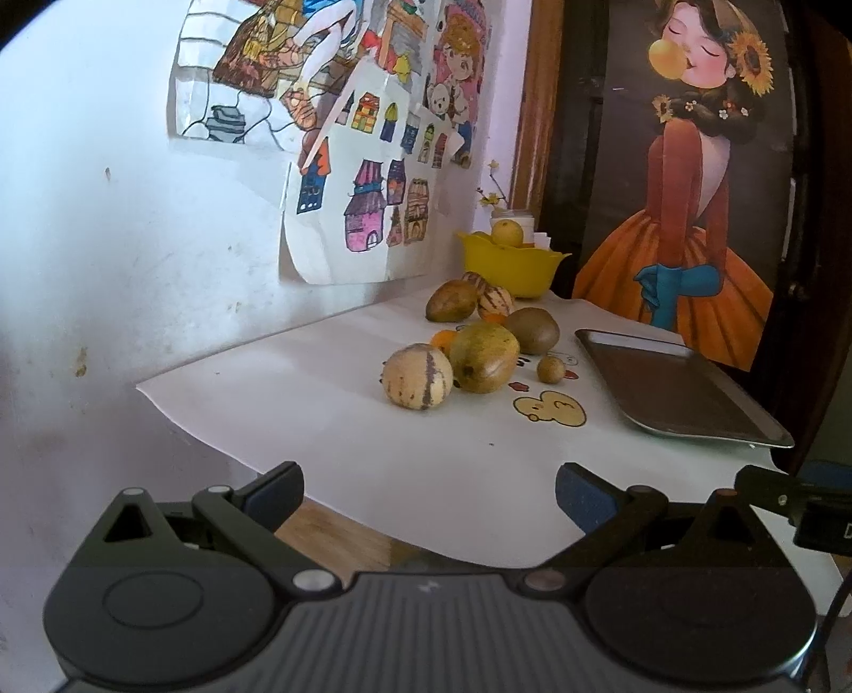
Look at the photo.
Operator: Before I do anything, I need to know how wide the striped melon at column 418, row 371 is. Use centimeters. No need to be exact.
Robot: That'd be about 5 cm.
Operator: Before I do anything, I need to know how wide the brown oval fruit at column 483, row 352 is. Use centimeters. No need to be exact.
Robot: That'd be about 5 cm.
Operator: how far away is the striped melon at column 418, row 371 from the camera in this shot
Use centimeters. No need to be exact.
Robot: Close to 26 cm.
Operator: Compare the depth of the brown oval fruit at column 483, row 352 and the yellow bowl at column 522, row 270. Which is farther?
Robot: Probably the yellow bowl.
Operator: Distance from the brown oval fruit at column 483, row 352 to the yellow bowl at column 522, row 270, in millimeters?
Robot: Close to 422 mm.
